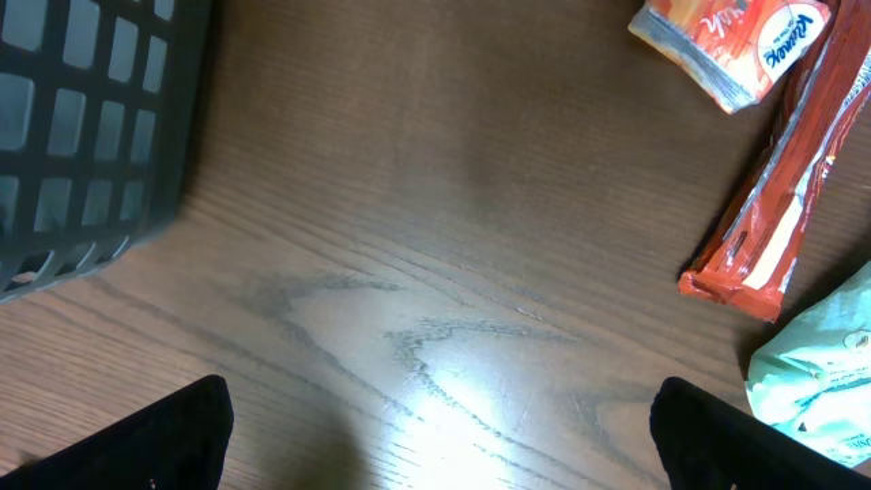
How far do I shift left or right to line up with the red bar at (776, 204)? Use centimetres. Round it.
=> 17 cm to the right.
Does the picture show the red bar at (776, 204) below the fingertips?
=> No.
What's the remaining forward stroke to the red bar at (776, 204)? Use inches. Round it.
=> Something like 5 in.
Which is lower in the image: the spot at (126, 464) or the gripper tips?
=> In the image, the spot at (126, 464) appears lower than the gripper tips.
